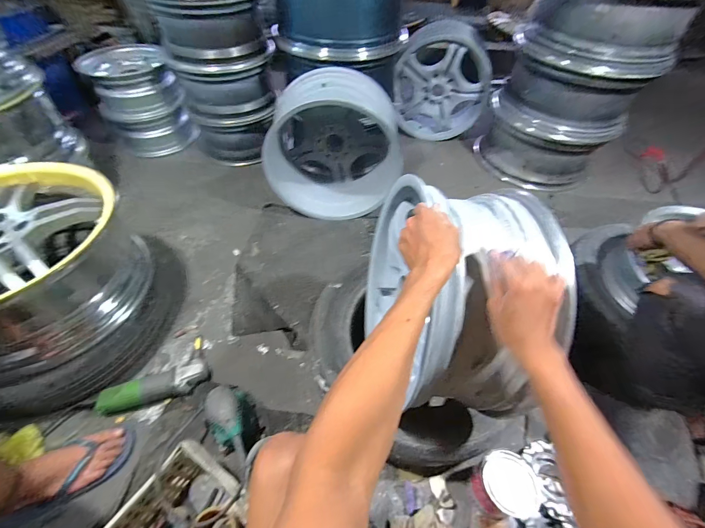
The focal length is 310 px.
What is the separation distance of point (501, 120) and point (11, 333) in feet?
5.54

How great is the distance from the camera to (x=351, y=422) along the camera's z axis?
26.4 centimetres

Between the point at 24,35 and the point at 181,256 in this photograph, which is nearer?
the point at 181,256

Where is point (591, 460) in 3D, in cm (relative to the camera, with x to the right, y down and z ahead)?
(24.3, 20.0, 31.9)

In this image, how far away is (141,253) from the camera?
871 millimetres

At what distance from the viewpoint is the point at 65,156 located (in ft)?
3.40

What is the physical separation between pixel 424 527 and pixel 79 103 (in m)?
2.12

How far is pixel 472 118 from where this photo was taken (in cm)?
144.2

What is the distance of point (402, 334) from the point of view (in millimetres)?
321

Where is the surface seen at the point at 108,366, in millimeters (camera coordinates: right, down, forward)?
(-618, 261, 795)

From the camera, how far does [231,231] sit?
1165 mm

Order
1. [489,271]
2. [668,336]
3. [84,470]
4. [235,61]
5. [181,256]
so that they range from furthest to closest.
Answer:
[235,61] > [181,256] > [84,470] > [668,336] > [489,271]

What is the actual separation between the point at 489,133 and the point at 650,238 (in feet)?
2.88

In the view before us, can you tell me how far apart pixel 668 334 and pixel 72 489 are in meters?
1.24

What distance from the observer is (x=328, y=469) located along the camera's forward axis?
0.24 meters

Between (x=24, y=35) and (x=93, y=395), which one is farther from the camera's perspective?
(x=24, y=35)

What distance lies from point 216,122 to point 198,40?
0.30m

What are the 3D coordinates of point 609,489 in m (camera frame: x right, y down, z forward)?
(0.247, 0.217, 0.301)

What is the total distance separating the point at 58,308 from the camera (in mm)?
702

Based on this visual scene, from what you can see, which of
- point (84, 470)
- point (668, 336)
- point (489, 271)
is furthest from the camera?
point (84, 470)

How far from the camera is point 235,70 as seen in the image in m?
1.23

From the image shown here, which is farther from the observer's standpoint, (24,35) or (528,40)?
(24,35)

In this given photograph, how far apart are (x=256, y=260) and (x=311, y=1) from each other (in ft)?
2.94
